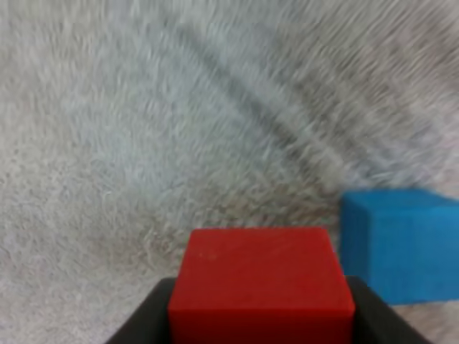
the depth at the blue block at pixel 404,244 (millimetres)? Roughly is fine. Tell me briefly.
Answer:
From the lens, the blue block at pixel 404,244 is about 163 mm away.
